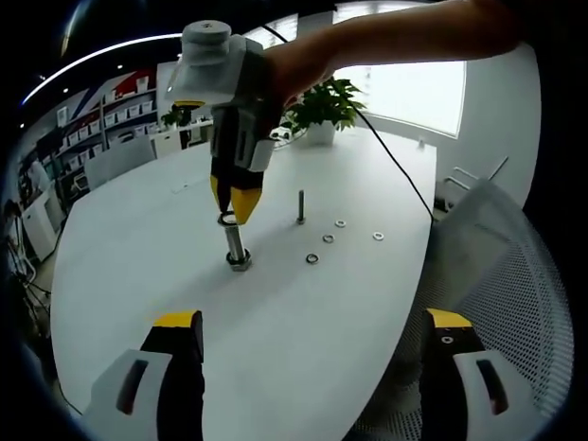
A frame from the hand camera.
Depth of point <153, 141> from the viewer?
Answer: I'd say 189.6 centimeters.
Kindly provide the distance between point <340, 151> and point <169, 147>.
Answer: It's about 230.9 centimeters.
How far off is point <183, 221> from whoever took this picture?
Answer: 36.0 centimeters.
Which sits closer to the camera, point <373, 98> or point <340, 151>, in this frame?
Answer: Point <340, 151>, by the look of it.
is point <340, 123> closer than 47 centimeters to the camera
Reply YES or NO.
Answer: NO.
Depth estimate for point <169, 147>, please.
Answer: Approximately 209.8 centimeters.
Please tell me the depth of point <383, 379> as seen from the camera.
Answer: Roughly 13.4 centimeters.
